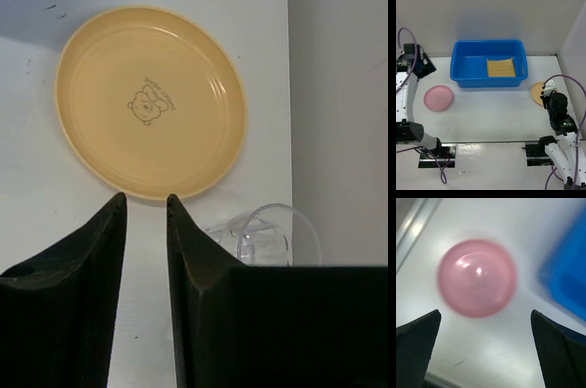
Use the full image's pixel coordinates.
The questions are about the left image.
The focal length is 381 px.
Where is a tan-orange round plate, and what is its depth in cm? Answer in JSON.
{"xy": [149, 102], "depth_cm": 38.4}
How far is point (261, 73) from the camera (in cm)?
45.2
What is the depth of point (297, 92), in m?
0.473
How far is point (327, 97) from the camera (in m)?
0.446
